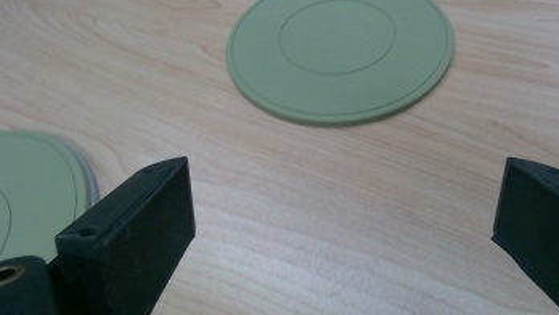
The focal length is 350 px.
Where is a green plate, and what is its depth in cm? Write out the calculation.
Location: (341, 42)
Edge pixels: (228, 49), (452, 49)
Span in pixels = 452 - 228 = 224 px
Actual span ≈ 15.5 cm
Depth = focal length × actual span / span in pixels = 350 × 15.5 / 224 = 24.2 cm
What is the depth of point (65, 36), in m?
0.291
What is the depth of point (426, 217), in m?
0.174
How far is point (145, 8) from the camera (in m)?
0.302
